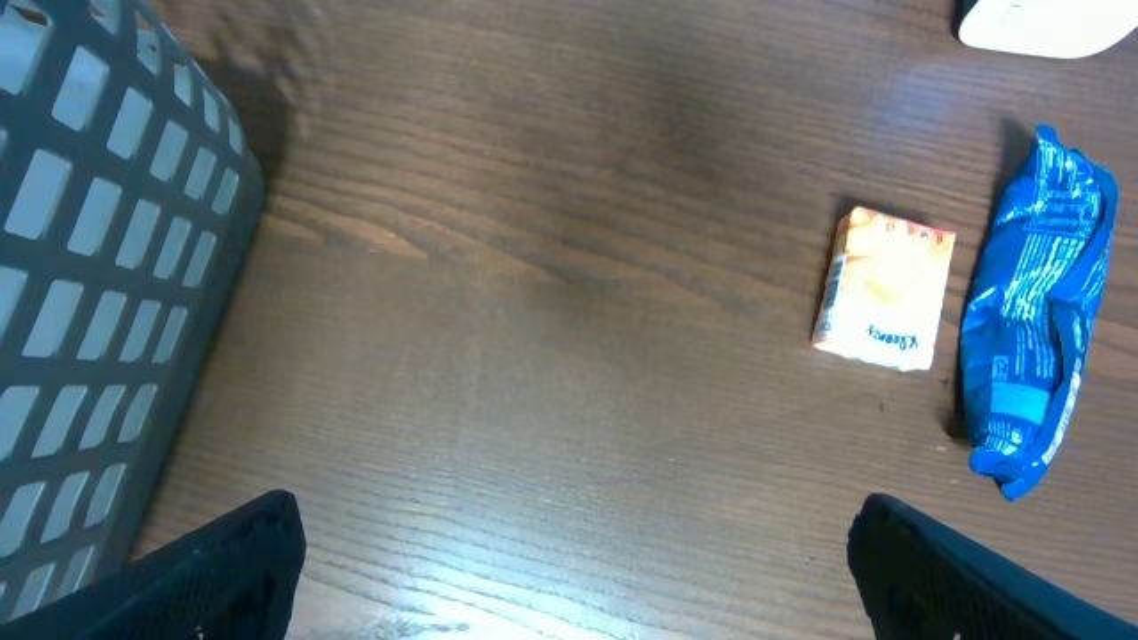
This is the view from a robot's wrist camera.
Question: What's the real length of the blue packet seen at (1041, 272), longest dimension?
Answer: 0.174 m

